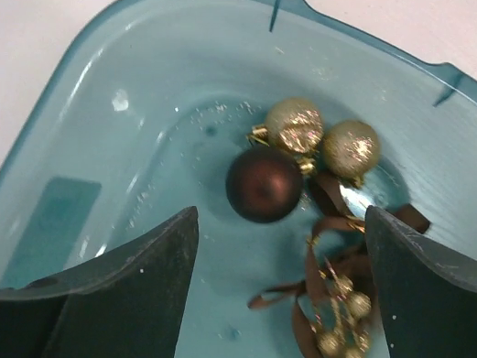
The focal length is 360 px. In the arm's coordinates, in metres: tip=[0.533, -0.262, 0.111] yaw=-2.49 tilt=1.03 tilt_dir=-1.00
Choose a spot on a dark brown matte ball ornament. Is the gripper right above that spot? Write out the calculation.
Dark brown matte ball ornament: at (265, 178)
Spot straight below the gripper: (268, 217)
Error right in the image ~ -0.002 m
Error up in the image ~ 0.022 m
Image right, in the arm's axes = (cos(yaw), sin(yaw)) = (cos(-2.49), sin(-2.49)) = (-0.795, -0.606)
Image up, in the arm's axes = (-sin(yaw), cos(yaw)) = (0.606, -0.795)
Move = error right * image right + error up * image up = -0.002 * (-0.795, -0.606) + 0.022 * (0.606, -0.795) = (0.015, -0.016) m
Target = tip + move = (0.533, -0.262) + (0.015, -0.016) = (0.548, -0.278) m
Length of the move = sqrt(0.015**2 + (-0.016)**2) = 0.022 m
Lined up (within 0.02 m)? 0.022 >= 0.02, so no
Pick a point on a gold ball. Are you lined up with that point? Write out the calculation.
Gold ball: at (351, 148)
Spot straight below the gripper: (268, 217)
Error right in the image ~ 0.051 m
Error up in the image ~ 0.043 m
Image right, in the arm's axes = (cos(yaw), sin(yaw)) = (cos(-2.49), sin(-2.49)) = (-0.795, -0.606)
Image up, in the arm's axes = (-sin(yaw), cos(yaw)) = (0.606, -0.795)
Move = error right * image right + error up * image up = 0.051 * (-0.795, -0.606) + 0.043 * (0.606, -0.795) = (-0.014, -0.065) m
Target = tip + move = (0.533, -0.262) + (-0.014, -0.065) = (0.519, -0.327) m
Length of the move = sqrt((-0.014)**2 + (-0.065)**2) = 0.066 m
Lined up (within 0.02 m)? 0.066 >= 0.02, so no
